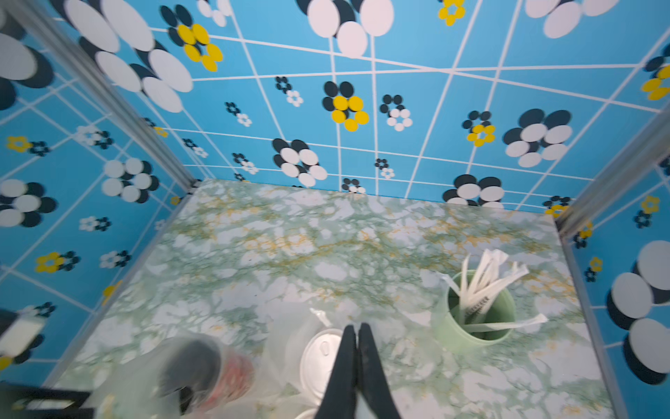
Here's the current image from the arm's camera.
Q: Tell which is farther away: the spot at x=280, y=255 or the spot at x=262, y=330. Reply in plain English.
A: The spot at x=280, y=255, it's more distant.
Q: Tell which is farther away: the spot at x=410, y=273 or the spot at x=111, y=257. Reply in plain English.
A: The spot at x=111, y=257, it's more distant.
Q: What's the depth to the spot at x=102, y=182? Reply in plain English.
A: It's roughly 24.7 inches from the lens.
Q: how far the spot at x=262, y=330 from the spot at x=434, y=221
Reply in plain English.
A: It comes to 19.8 inches.
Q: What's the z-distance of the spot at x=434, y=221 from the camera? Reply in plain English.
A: Roughly 25.6 inches.
